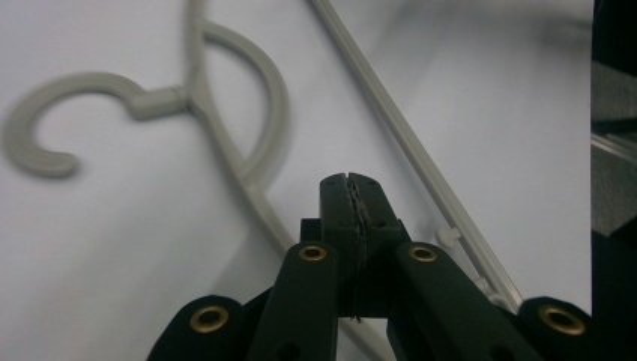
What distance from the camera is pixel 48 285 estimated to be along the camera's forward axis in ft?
0.419

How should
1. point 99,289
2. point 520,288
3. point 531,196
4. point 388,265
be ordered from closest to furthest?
1. point 388,265
2. point 99,289
3. point 520,288
4. point 531,196

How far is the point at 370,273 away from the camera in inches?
3.14

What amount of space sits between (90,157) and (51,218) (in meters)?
0.033

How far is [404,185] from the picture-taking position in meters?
0.172

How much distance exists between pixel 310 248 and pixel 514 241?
136 millimetres

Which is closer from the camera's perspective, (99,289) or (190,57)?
(99,289)

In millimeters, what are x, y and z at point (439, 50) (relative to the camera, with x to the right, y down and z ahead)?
(87, -94, 233)

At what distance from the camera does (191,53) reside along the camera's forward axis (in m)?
0.190

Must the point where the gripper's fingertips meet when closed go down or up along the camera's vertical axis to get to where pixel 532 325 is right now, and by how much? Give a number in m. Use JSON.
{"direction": "down", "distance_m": 0.018}

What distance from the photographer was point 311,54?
0.701 feet

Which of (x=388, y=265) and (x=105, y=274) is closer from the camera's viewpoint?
(x=388, y=265)

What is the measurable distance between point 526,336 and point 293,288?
42 mm

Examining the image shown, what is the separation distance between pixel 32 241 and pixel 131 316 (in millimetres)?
55

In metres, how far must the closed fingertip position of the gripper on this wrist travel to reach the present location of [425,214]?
0.069

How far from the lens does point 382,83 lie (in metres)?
0.209

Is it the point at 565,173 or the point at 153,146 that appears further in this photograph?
the point at 565,173

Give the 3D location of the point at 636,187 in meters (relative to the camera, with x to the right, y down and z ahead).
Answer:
(0.831, 0.017, 0.848)

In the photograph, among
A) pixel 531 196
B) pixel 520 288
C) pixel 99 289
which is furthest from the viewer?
pixel 531 196

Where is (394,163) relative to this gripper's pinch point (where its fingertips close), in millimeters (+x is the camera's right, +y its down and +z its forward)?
(32, -17, 65)

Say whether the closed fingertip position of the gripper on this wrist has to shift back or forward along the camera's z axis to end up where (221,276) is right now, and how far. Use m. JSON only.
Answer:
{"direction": "forward", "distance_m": 0.024}

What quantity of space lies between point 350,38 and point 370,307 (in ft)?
0.606

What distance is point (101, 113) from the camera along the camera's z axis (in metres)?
0.170

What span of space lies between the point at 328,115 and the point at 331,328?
0.493 ft

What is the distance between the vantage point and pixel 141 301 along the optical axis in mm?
129

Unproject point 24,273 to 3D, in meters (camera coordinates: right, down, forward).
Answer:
(-0.117, 0.037, 0.128)

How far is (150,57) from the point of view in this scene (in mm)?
195
